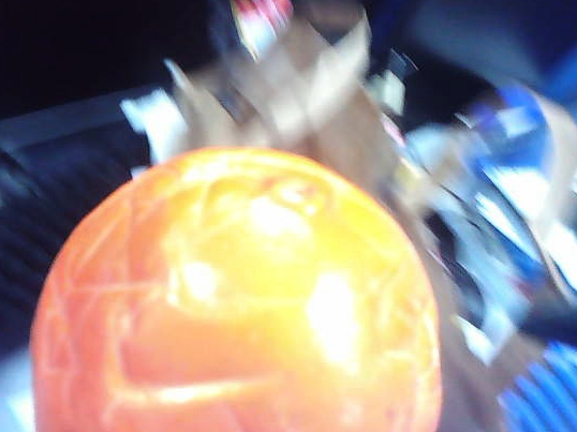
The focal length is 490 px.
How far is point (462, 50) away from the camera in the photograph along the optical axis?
69.9 cm

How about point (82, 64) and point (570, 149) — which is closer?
point (570, 149)

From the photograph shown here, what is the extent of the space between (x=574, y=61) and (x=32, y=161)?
80.2 cm

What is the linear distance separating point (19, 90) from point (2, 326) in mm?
185

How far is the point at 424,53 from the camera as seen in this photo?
26.70 inches

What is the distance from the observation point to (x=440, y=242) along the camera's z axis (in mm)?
717

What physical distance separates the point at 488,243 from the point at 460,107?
0.817 ft

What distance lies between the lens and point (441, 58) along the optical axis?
0.700m

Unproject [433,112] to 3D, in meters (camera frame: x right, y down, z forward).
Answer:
(0.241, -0.172, 0.813)

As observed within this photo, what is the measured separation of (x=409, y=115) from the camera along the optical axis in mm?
801

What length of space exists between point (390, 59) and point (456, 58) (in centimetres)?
12.5

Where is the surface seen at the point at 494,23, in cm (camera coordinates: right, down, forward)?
(27.9, -26.1, 66.8)

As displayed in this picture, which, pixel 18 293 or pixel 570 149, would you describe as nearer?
pixel 570 149

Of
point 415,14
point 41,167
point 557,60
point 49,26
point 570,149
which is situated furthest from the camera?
point 557,60

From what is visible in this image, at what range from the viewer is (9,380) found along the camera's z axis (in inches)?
15.65

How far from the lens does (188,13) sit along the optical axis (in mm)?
402

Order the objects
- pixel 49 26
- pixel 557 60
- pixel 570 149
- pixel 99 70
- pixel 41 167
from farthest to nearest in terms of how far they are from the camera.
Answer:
1. pixel 557 60
2. pixel 41 167
3. pixel 99 70
4. pixel 49 26
5. pixel 570 149

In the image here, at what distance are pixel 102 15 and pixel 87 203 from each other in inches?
7.47

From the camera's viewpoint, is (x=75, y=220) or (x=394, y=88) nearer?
(x=75, y=220)

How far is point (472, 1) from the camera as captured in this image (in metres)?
0.622

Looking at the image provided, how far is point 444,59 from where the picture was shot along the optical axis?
0.705m

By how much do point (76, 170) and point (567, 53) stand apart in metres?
0.742

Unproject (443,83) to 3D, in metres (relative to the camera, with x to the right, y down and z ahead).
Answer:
(0.237, -0.203, 0.751)
